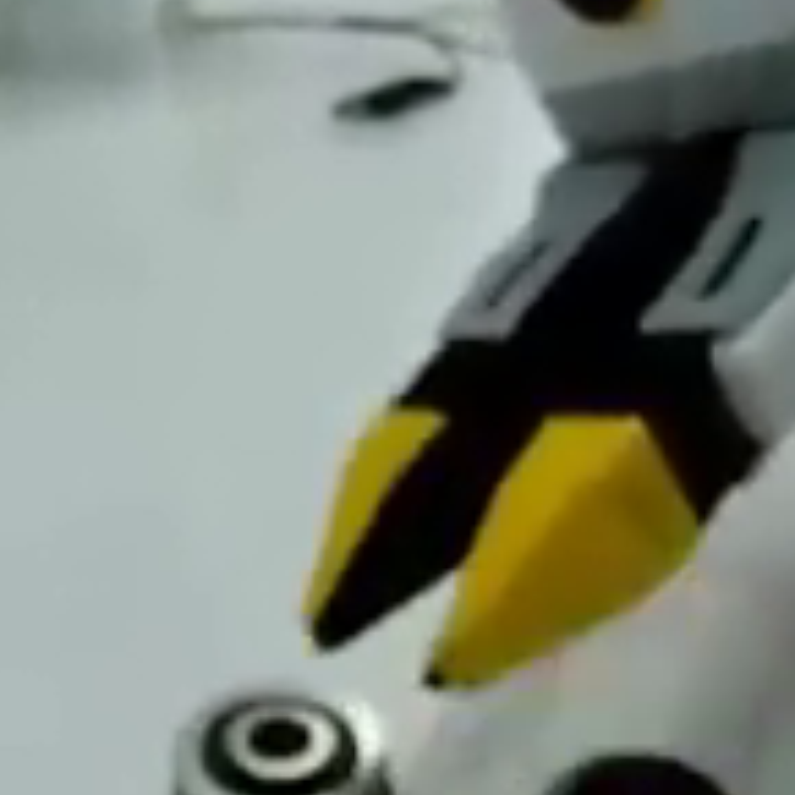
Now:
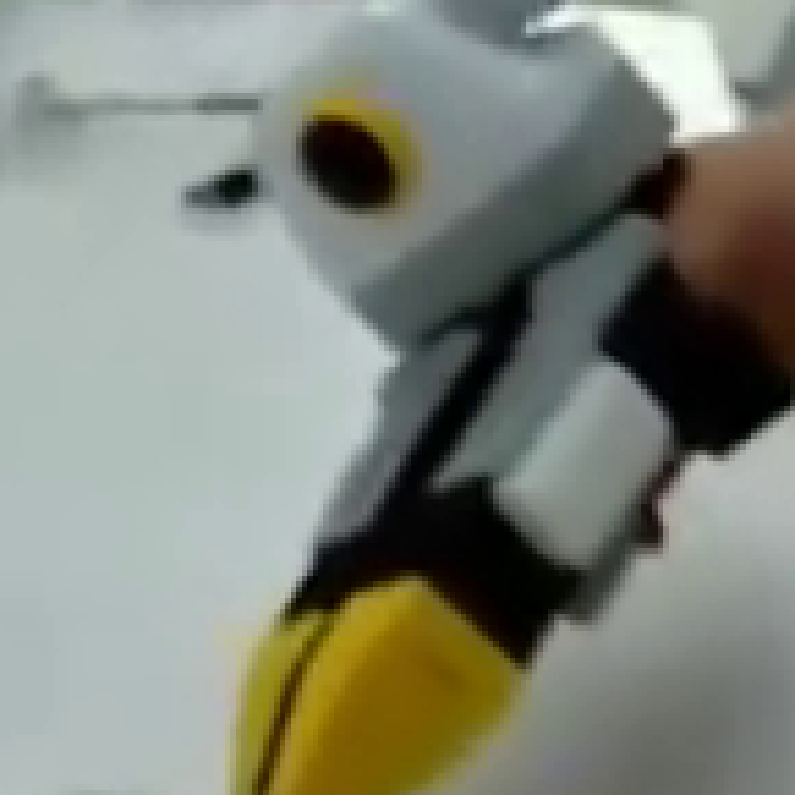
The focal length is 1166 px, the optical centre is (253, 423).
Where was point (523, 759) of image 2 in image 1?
[710, 669]
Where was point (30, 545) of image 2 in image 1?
[198, 437]
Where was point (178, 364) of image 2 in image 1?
[338, 269]
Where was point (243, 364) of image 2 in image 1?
[405, 272]
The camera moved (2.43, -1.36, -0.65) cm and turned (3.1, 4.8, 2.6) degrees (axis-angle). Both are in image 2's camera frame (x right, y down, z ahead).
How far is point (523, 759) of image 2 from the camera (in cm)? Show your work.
Match in image 1: (710, 669)
Lens distortion: too large to triangulate
Depth by eye ~ 27.0 cm
